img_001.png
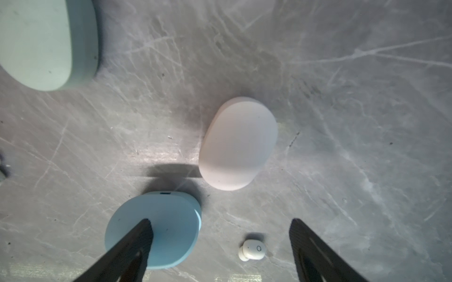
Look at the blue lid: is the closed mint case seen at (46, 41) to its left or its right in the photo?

left

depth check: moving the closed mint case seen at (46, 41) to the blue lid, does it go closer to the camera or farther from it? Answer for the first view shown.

farther

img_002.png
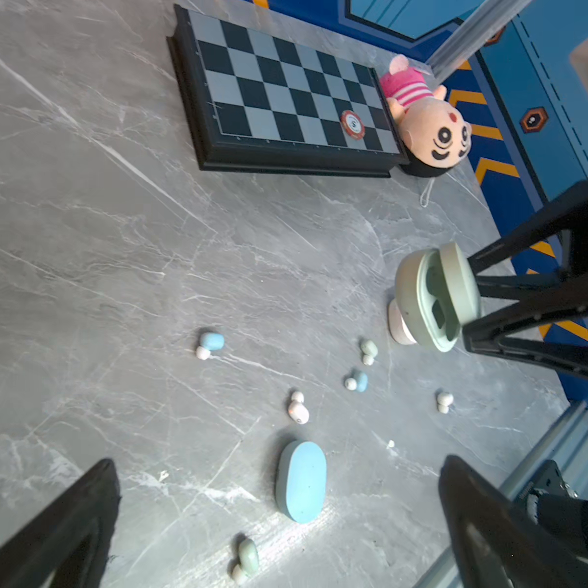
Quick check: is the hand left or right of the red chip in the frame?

left

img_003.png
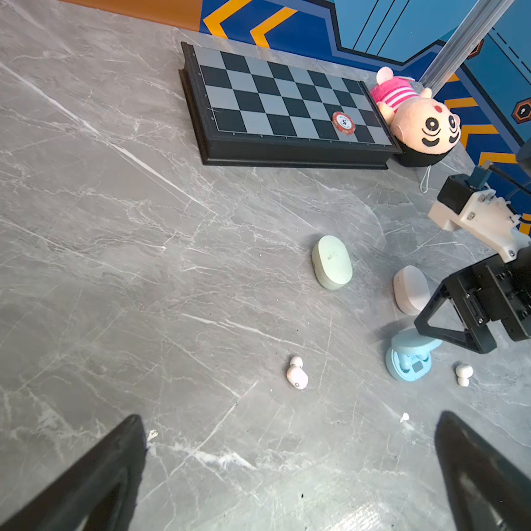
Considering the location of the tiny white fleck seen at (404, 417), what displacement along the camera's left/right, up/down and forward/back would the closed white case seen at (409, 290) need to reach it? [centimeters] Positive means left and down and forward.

(+2.6, +12.3, -5.2)

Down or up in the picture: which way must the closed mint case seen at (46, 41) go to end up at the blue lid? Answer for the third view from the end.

down

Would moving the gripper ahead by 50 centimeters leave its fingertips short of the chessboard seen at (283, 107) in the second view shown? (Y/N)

N

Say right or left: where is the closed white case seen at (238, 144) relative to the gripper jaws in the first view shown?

right

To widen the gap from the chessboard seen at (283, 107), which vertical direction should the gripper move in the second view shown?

down

